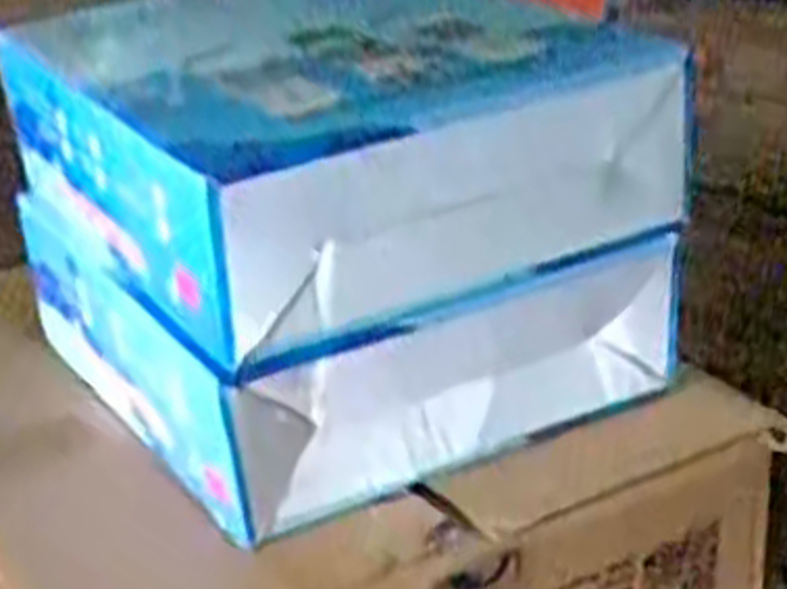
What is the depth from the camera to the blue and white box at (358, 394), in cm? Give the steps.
Edges: (40, 322), (677, 361)
Actual size across the view ≈ 31.5 cm
Size in the image = √((677 − 40)² + (361 − 322)²) = 638 px
Focal length ≈ 1370 px
Distance = focal length × actual size / size in the image = 1370 × 31.5 / 638 = 67.6 cm
